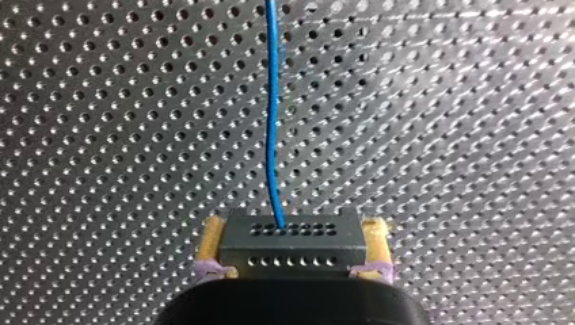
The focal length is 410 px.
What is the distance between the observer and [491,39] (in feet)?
1.059

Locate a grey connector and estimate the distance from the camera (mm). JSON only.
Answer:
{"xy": [292, 252], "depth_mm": 109}

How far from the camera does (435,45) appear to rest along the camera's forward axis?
325mm

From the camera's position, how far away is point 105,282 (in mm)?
430

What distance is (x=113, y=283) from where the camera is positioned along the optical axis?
1.421ft

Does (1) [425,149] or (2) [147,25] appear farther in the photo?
(1) [425,149]

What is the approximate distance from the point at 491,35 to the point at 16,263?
0.493 metres

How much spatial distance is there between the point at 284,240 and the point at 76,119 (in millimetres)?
313

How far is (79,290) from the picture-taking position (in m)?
0.434

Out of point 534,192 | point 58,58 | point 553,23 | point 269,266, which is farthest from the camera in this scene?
point 534,192

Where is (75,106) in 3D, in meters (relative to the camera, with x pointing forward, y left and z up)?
(0.352, 0.184, 0.058)

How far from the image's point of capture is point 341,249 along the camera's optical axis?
109mm

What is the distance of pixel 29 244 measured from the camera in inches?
16.21

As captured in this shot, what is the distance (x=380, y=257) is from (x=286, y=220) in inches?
1.11

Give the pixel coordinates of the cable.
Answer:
[271, 114]

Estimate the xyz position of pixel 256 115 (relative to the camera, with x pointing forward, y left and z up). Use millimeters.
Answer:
(352, 28, 50)

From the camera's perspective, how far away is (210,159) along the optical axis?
0.369m

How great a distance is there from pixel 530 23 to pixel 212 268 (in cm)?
32.6
